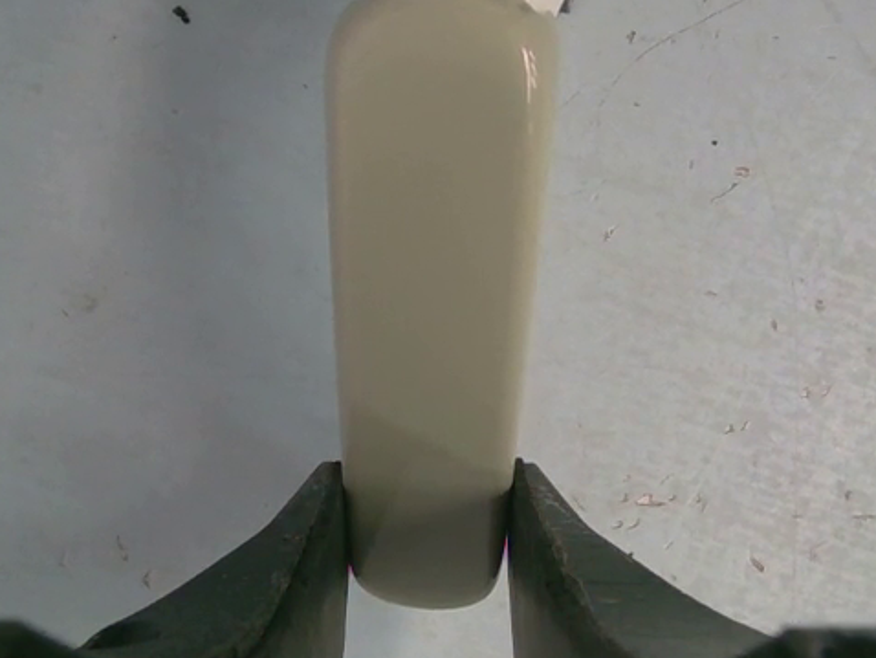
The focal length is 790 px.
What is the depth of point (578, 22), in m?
0.167
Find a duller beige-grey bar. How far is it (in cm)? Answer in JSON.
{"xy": [427, 253], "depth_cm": 10.1}
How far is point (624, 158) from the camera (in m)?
0.170
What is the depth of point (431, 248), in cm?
10.1
